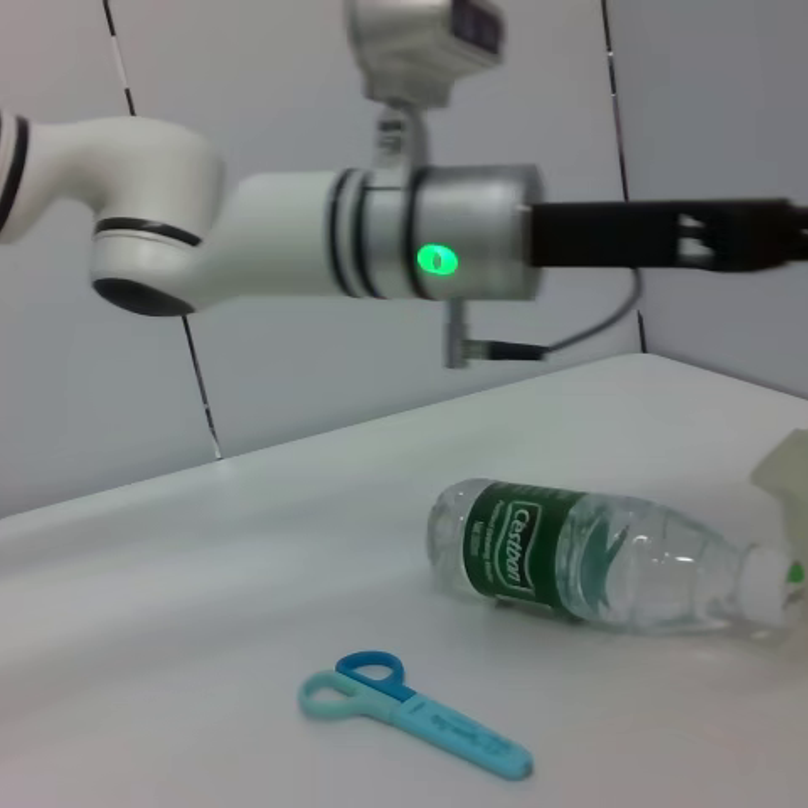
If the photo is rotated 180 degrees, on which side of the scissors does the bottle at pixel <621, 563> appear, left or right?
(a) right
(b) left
(b) left

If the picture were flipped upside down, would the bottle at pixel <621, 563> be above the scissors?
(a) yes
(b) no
(b) no

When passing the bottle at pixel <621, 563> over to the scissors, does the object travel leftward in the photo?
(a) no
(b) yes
(b) yes

